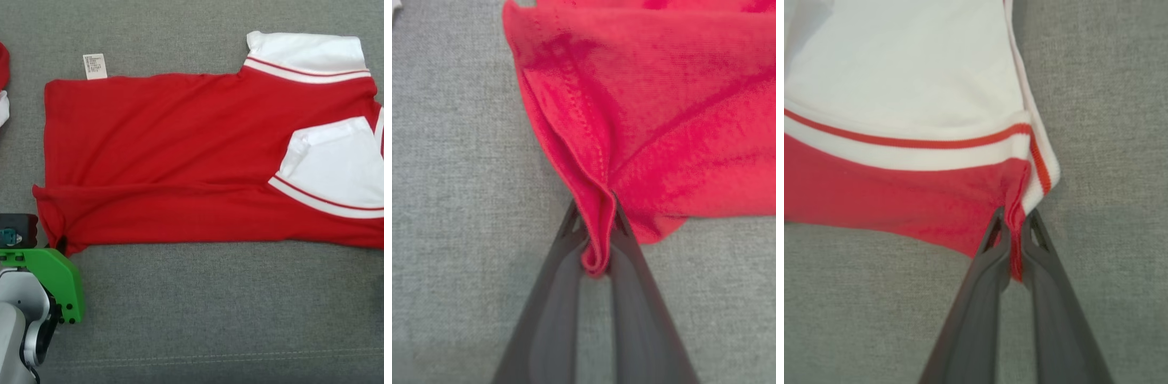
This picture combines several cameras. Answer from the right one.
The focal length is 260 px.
Query: what is distance of the garment at (825, 182) to the camera
(A) 14.7 centimeters
(B) 28.7 centimeters
Result: A
Query: Next, the distance between pixel (930, 262) and the garment at (825, 182).
(A) 15.5 centimeters
(B) 7.0 centimeters
(C) 23.1 centimeters
(D) 10.5 centimeters
Result: B
Query: Tell me the distance from the camera to pixel (850, 299).
(A) 15.2 centimeters
(B) 31.0 centimeters
Result: A
Query: Which one is more distant from the lens: pixel (814, 294) or pixel (989, 64)?
(A) pixel (989, 64)
(B) pixel (814, 294)
Result: B
Query: Camera-to-pixel (930, 262) range?
(A) 33.3 centimeters
(B) 13.5 centimeters
(C) 8.6 centimeters
(D) 21.2 centimeters
Result: B
Query: Is the distance from the camera to pixel (838, 358) greater than the distance to pixel (1150, 190)?
(A) Yes
(B) No
Result: A
Query: Is pixel (929, 134) more distant from the camera than 6 centimeters?
(A) No
(B) Yes
Result: B
Query: How far is pixel (814, 294) from pixel (1150, 190)?
(A) 18.5 centimeters
(B) 37.8 centimeters
(C) 77.3 centimeters
(D) 9.1 centimeters
Result: A
